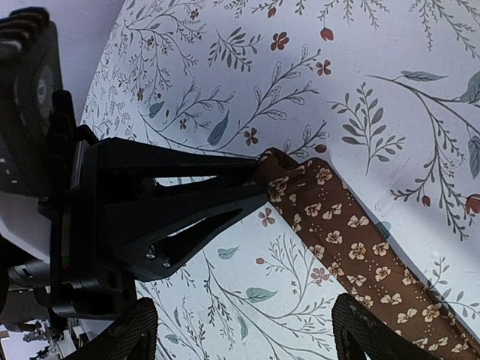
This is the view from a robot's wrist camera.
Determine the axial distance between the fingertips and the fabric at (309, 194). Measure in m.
Roughly 0.076 m
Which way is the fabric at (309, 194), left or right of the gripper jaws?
Right
